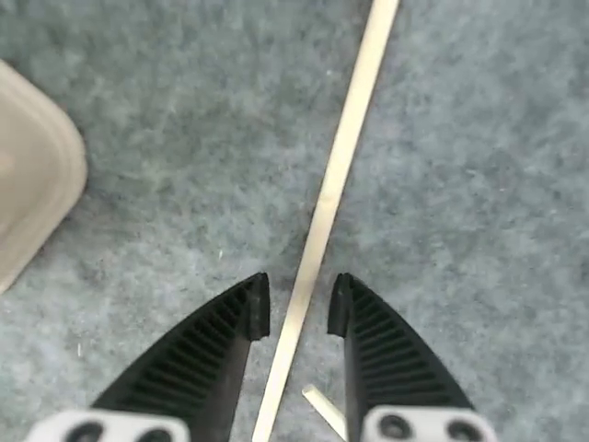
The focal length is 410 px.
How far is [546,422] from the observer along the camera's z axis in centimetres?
16.3

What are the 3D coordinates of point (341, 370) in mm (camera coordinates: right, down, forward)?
(14, 54, 151)

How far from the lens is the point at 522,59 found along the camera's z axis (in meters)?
0.123

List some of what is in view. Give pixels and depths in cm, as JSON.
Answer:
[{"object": "single loose chopstick", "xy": [345, 157], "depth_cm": 13.2}]

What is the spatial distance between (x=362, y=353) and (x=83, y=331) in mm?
110

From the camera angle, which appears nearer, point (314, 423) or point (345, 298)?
point (345, 298)

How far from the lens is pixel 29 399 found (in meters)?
0.164

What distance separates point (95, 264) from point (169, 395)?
0.079 meters

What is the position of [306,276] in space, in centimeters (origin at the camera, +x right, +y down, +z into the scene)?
(0.1, 1.9, 14.4)

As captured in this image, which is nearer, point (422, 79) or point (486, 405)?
point (422, 79)

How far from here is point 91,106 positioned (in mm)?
130

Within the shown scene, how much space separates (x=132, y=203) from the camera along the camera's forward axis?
0.140 m

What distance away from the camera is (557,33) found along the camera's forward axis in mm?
121

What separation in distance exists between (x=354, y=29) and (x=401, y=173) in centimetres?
4.5

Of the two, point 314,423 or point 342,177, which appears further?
point 314,423

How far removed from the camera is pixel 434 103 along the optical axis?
0.126 meters

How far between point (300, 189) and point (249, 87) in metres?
0.035

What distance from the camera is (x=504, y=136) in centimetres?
12.9
